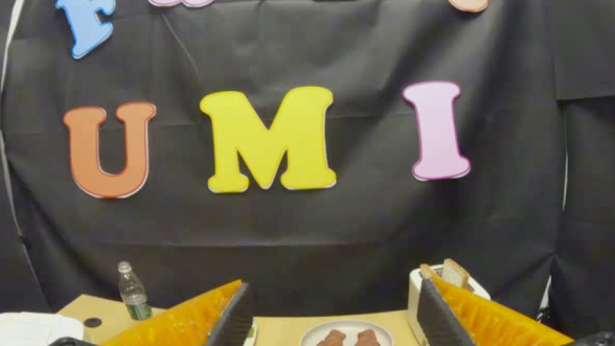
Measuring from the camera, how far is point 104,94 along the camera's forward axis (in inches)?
33.73

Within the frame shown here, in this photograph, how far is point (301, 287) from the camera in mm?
917

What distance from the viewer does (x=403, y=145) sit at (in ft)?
2.98

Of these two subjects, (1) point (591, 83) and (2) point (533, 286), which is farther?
(2) point (533, 286)

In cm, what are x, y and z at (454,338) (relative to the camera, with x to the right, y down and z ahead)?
(4.9, 6.5, 9.4)

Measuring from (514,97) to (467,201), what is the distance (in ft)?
1.33

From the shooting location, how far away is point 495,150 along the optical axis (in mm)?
901

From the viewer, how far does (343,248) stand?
913mm

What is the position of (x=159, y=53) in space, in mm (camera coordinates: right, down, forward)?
(-451, -398, 881)

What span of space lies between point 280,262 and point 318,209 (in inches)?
8.03

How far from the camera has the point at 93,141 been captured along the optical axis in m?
0.86

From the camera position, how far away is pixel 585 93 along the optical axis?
74.7 cm

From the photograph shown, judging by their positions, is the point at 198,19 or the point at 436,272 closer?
the point at 436,272

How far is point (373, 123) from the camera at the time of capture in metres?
0.91

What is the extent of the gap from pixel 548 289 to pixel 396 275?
57.9 cm

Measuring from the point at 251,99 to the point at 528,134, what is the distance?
853mm

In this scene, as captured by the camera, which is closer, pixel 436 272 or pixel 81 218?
pixel 436 272

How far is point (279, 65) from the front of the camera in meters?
0.91

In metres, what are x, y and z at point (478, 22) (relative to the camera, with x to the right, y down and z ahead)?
(0.557, -0.556, 0.892)

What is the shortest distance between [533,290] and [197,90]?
1297 mm

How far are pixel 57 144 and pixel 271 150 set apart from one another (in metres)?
0.68
